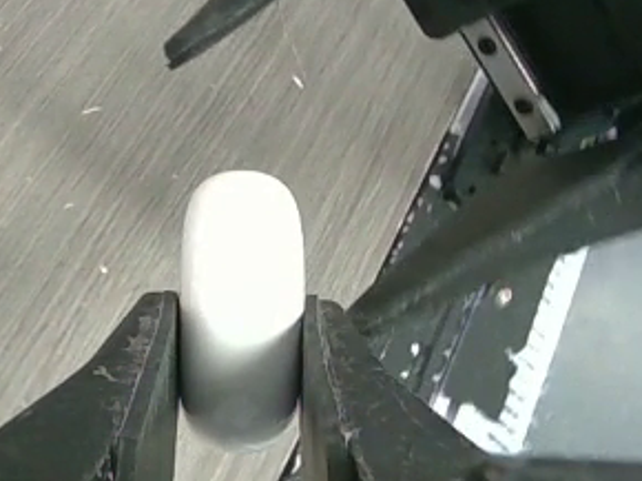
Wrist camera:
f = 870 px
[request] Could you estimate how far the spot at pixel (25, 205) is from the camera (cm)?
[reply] 37.6 cm
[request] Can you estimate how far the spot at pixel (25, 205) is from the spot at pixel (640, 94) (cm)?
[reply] 26.0 cm
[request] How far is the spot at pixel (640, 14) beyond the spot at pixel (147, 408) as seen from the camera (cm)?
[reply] 10.7 cm
